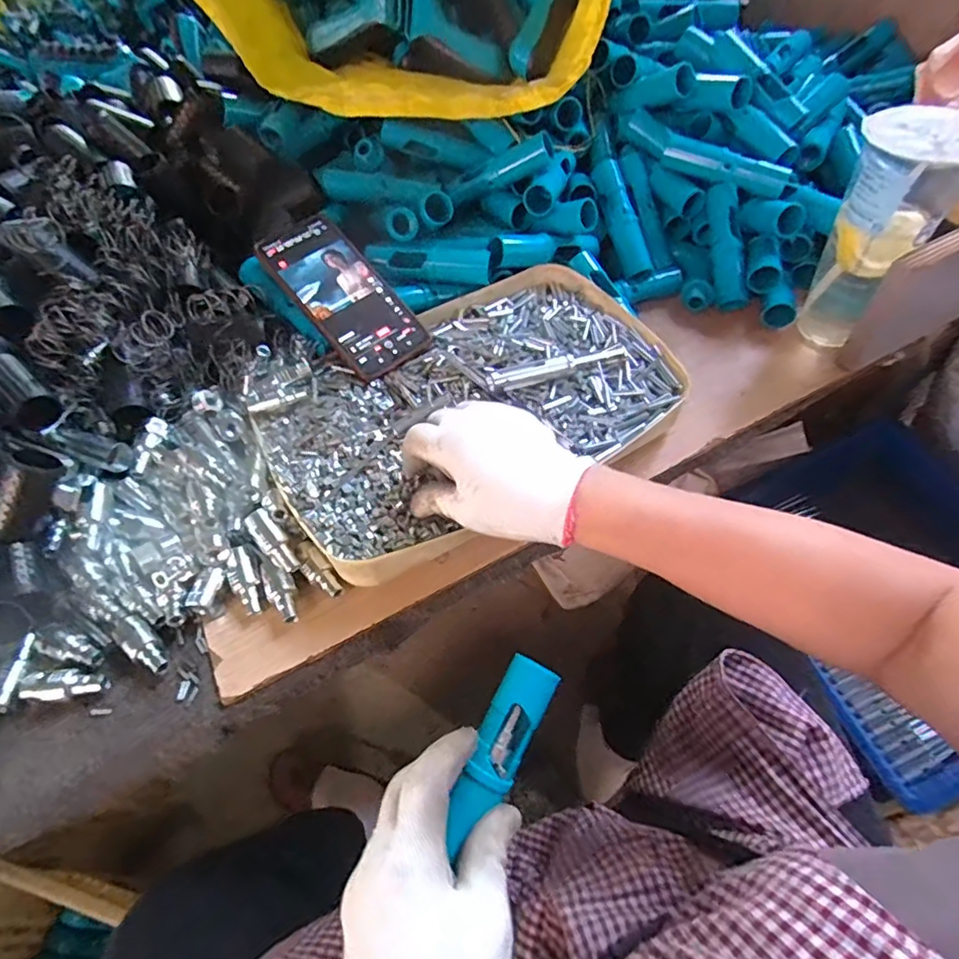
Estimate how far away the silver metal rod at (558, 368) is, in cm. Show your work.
Opposite edges: (488, 385), (628, 351)
True size parallel to the image plane ≈ 12.1 cm
Size in pixels = √((628 - 488)² + (385 - 351)²) = 144 px
Focal length ≈ 570 px
Distance = focal length · true size / size in pixels = 570 · 12.1 / 144 = 47.9 cm
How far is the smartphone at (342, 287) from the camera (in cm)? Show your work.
Opposite edges: (286, 233), (401, 365)
True size parallel to the image plane ≈ 15.7 cm
Size in pixels = √((401 - 286)² + (365 - 233)²) = 175 px
Distance = focal length · true size / size in pixels = 570 · 15.7 / 175 = 51.1 cm
